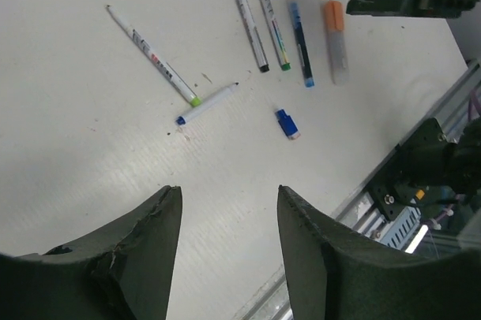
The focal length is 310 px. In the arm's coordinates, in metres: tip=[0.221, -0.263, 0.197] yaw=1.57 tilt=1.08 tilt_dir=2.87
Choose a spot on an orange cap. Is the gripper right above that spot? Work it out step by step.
Orange cap: pixel (334, 14)
Spot straight below the gripper: (150, 195)
Offset right in the image: about 0.235 m
Offset up in the image: about 0.248 m
Image right, in the arm's axes = (cos(yaw), sin(yaw)) = (cos(1.57), sin(1.57)) = (0.001, 1.000)
Image up, in the arm's axes = (-sin(yaw), cos(yaw)) = (-1.000, 0.001)
Move = offset right * image right + offset up * image up = 0.235 * (0.001, 1.000) + 0.248 * (-1.000, 0.001) = (-0.248, 0.235) m
Goal = tip + move = (0.221, -0.263) + (-0.248, 0.235) = (-0.027, -0.028) m
Length of the move = sqrt((-0.248)^2 + 0.235^2) = 0.342 m
Lined up (within 0.02 m)? 0.342 >= 0.02, so no
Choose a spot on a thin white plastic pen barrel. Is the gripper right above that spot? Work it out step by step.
Thin white plastic pen barrel: pixel (227, 91)
Spot straight below the gripper: (150, 195)
Offset right in the image: about 0.079 m
Offset up in the image: about 0.118 m
Image right, in the arm's axes = (cos(yaw), sin(yaw)) = (cos(1.57), sin(1.57)) = (0.001, 1.000)
Image up, in the arm's axes = (-sin(yaw), cos(yaw)) = (-1.000, 0.001)
Move = offset right * image right + offset up * image up = 0.079 * (0.001, 1.000) + 0.118 * (-1.000, 0.001) = (-0.118, 0.079) m
Goal = tip + move = (0.221, -0.263) + (-0.118, 0.079) = (0.103, -0.184) m
Length of the move = sqrt((-0.118)^2 + 0.079^2) = 0.142 m
Lined up (within 0.02 m)? 0.142 >= 0.02, so no
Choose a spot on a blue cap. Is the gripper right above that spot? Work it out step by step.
Blue cap: pixel (287, 124)
Spot straight below the gripper: (150, 195)
Offset right in the image: about 0.157 m
Offset up in the image: about 0.087 m
Image right, in the arm's axes = (cos(yaw), sin(yaw)) = (cos(1.57), sin(1.57)) = (0.001, 1.000)
Image up, in the arm's axes = (-sin(yaw), cos(yaw)) = (-1.000, 0.001)
Move = offset right * image right + offset up * image up = 0.157 * (0.001, 1.000) + 0.087 * (-1.000, 0.001) = (-0.087, 0.157) m
Goal = tip + move = (0.221, -0.263) + (-0.087, 0.157) = (0.134, -0.106) m
Length of the move = sqrt((-0.087)^2 + 0.157^2) = 0.179 m
Lined up (within 0.02 m)? 0.179 >= 0.02, so no
